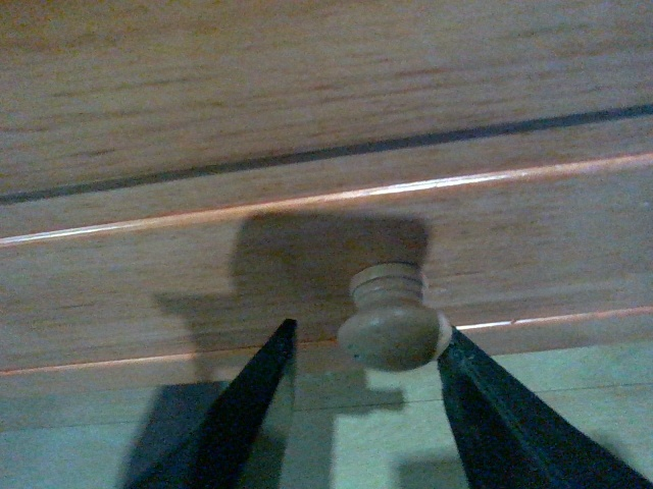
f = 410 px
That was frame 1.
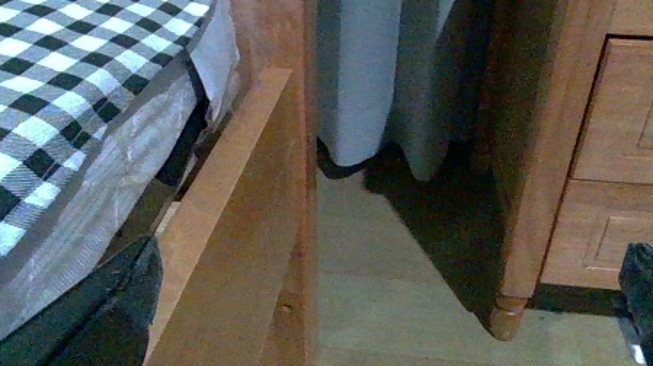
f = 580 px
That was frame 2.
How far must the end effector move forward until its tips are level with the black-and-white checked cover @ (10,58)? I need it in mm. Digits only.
140
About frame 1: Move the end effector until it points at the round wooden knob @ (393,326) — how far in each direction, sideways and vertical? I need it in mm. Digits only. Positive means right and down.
4, -17
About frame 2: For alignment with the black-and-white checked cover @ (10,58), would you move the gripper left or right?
left
